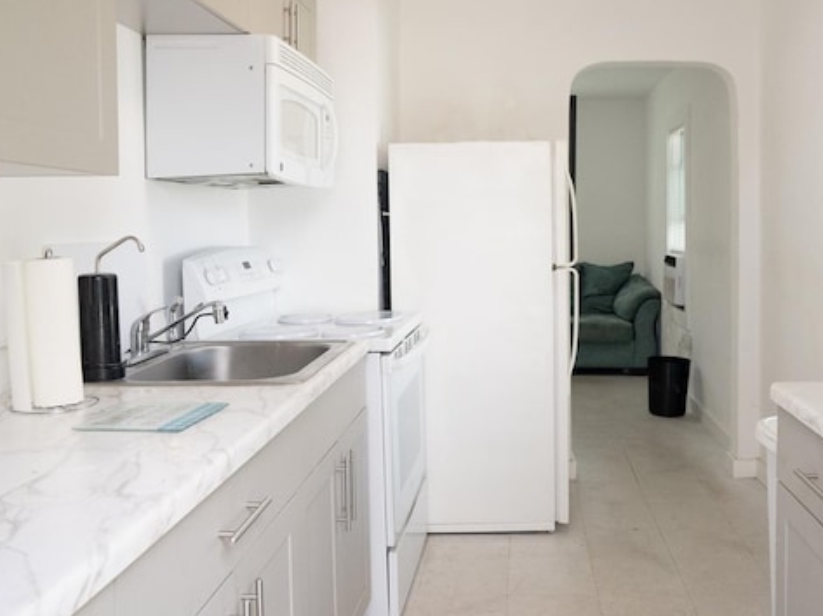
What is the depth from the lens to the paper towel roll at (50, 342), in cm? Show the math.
Opposite edges: (37, 257), (48, 410)
True size across the line of sight ≈ 31.1 cm
Size in pixels = √((48 - 37)² + (410 - 257)²) = 153 px
Focal length ≈ 740 px
Distance = focal length · true size / size in pixels = 740 · 31.1 / 153 = 150.4 cm
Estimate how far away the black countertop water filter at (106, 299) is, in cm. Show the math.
Opposite edges: (116, 240), (93, 382)
True size across the line of sight ≈ 34.5 cm
Size in pixels = √((116 - 93)² + (382 - 240)²) = 144 px
Distance = focal length · true size / size in pixels = 740 · 34.5 / 144 = 177.3 cm
